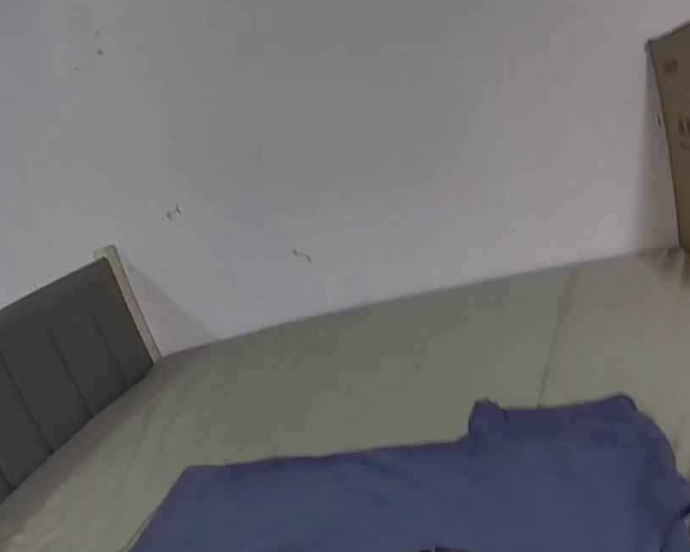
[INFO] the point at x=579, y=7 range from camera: 89.8 centimetres.
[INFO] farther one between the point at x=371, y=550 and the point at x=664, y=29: The point at x=664, y=29.
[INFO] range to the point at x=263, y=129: 118.4 centimetres.
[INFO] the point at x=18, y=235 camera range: 152.6 centimetres.
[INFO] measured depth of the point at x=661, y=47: 81.0 centimetres.
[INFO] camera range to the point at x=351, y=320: 114.2 centimetres.
